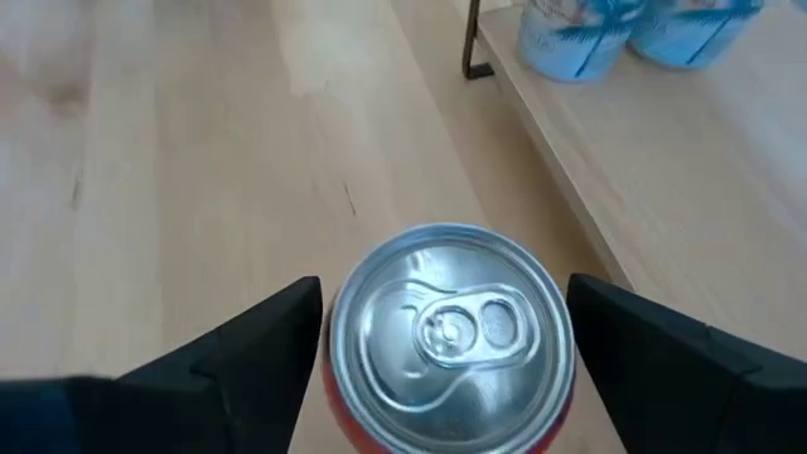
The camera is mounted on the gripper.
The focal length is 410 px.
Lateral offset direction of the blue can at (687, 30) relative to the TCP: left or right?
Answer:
Right
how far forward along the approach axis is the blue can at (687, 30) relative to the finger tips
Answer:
0.135 metres
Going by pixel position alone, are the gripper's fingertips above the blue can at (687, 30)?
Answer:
No
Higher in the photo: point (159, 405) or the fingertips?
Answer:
The fingertips
